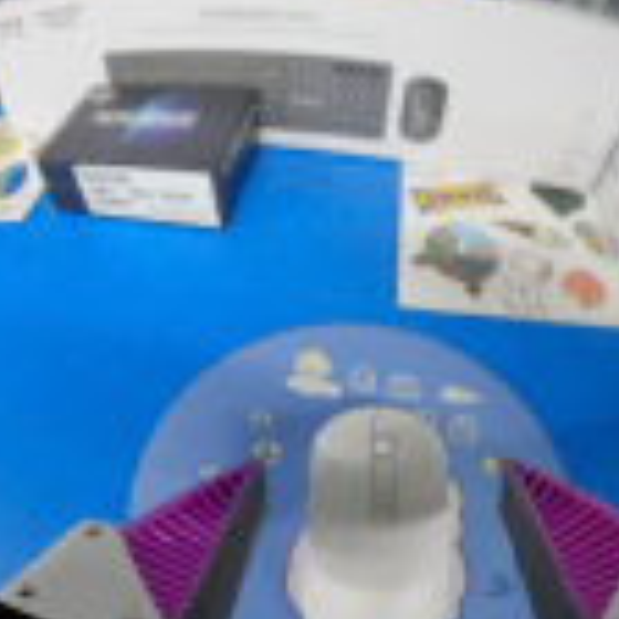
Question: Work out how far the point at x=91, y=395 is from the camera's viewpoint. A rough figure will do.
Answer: ~25 centimetres

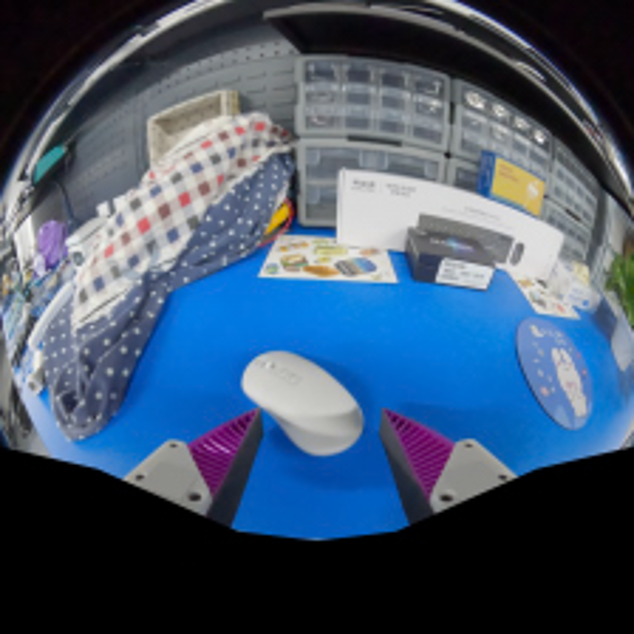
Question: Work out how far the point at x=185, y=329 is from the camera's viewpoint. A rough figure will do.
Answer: ~28 centimetres

